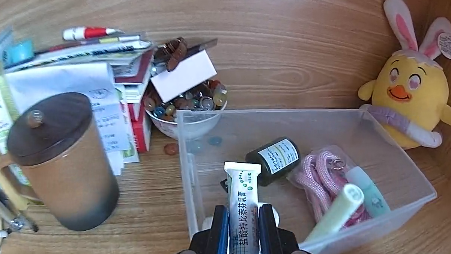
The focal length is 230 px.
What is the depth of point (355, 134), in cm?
31.7
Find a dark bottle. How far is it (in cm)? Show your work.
Position in the image: (276, 157)
Opposite edges: (265, 144), (283, 176)
Size in the image = √((283 - 265)² + (176 - 144)²) = 37 px
Real size ≈ 3.9 cm
Depth = focal length · real size / size in the image = 230 · 3.9 / 37 = 24.2 cm
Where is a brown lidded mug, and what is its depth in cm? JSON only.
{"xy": [65, 159], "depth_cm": 13.2}
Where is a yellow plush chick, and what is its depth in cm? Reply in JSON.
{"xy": [409, 99], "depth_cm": 29.7}
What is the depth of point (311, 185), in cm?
23.8
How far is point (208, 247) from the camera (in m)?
0.08
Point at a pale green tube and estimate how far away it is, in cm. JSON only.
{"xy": [339, 212], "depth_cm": 13.6}
